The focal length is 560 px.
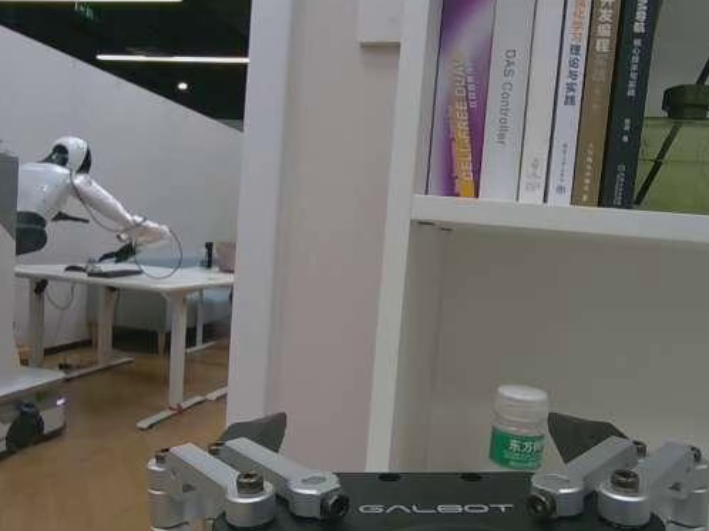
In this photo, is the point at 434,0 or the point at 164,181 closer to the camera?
the point at 434,0

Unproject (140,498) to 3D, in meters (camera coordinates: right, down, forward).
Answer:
(-0.792, 0.865, 2.070)

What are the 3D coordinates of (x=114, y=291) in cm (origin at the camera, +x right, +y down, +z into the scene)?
(-155.7, 17.1, 372.8)

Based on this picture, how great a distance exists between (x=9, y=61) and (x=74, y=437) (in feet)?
7.967

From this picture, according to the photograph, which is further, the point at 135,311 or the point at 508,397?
the point at 135,311

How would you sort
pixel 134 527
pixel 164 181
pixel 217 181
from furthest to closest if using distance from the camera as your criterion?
1. pixel 217 181
2. pixel 164 181
3. pixel 134 527

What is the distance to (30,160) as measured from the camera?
3.727 meters

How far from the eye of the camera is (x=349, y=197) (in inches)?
26.54

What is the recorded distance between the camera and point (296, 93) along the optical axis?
0.687 metres

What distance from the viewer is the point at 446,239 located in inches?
24.31

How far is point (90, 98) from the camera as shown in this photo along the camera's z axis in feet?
13.781

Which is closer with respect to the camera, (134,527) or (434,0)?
(434,0)

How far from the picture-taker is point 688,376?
1.866 ft

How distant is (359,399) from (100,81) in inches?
169.88

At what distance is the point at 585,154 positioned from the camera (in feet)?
1.377

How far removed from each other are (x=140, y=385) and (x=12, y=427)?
113.4cm

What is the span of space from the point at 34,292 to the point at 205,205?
2.384 meters

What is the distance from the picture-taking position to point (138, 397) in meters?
3.271

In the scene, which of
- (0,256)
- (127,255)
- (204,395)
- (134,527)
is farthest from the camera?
(204,395)

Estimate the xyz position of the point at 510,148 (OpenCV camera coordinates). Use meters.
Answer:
(0.123, -0.092, 0.441)

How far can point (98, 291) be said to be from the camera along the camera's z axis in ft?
13.660

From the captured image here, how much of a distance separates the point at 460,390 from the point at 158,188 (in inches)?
181.93

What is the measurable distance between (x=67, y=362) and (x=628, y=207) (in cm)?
396.8
